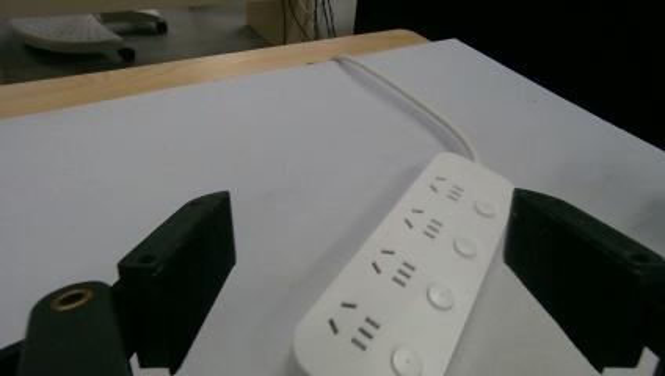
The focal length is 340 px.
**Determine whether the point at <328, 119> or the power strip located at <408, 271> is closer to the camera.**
the power strip located at <408, 271>

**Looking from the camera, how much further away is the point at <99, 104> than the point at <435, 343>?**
roughly 14.4 centimetres

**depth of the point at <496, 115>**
roughly 38.7 centimetres

